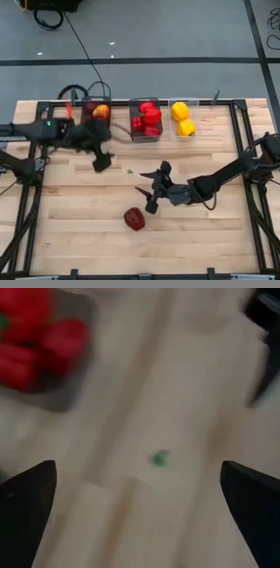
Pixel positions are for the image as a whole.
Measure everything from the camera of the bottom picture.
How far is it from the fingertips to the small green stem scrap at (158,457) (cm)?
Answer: 22.6 cm.
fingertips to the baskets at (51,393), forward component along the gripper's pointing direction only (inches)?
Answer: 10.1 in.
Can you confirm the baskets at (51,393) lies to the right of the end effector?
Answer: No.
